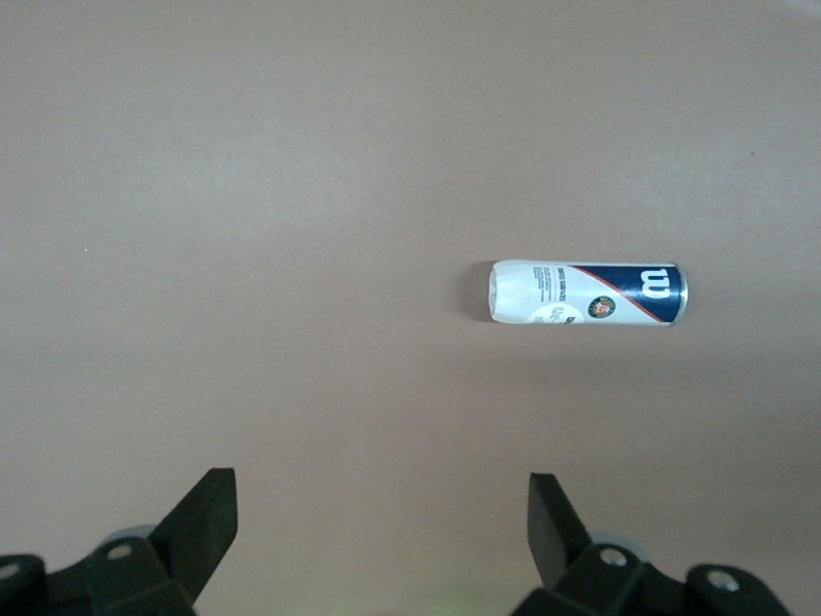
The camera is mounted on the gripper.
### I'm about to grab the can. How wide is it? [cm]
About 6.7 centimeters.

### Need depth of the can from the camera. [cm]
Approximately 55.0 centimeters.

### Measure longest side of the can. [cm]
around 21.9 centimeters

